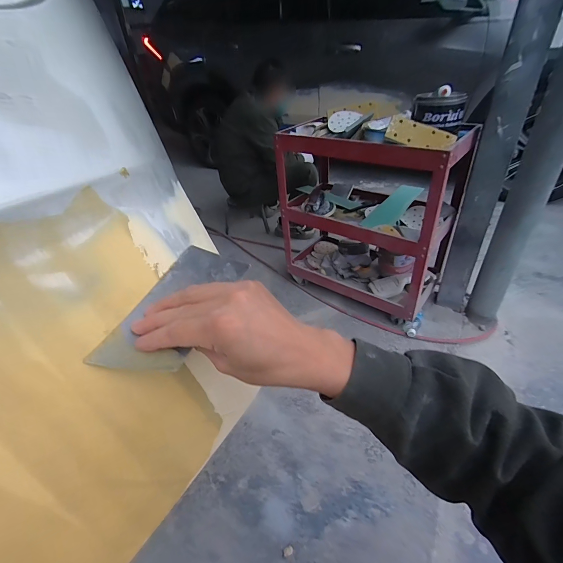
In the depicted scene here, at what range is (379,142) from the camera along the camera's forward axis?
3.144 feet

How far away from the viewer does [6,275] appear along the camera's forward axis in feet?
0.726

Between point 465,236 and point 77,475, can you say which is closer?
point 77,475

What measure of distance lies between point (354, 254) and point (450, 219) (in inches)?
17.13

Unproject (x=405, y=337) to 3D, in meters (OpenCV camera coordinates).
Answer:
(0.509, 0.231, 1.263)

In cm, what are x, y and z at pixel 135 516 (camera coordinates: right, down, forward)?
(-12.8, 20.6, 26.9)

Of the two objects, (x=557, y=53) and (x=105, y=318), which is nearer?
(x=105, y=318)

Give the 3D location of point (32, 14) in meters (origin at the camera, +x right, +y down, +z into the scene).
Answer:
(-0.196, -0.211, 0.242)

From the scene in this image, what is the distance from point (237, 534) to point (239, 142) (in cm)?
178.2

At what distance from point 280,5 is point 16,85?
8.512ft

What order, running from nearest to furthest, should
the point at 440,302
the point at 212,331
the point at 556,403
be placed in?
1. the point at 212,331
2. the point at 556,403
3. the point at 440,302

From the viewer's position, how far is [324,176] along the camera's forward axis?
1.503m

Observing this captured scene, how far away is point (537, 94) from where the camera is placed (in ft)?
2.972

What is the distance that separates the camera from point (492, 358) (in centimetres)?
121.5

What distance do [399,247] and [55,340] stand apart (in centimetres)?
108.7

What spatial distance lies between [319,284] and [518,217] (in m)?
0.807

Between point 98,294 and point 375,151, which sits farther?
point 375,151

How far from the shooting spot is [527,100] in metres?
0.898

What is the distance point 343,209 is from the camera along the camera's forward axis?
1343 mm

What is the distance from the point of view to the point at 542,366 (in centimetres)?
118.4

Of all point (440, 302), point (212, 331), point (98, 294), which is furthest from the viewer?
point (440, 302)

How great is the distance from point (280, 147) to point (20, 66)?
1.049m

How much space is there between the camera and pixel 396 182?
2.521 meters
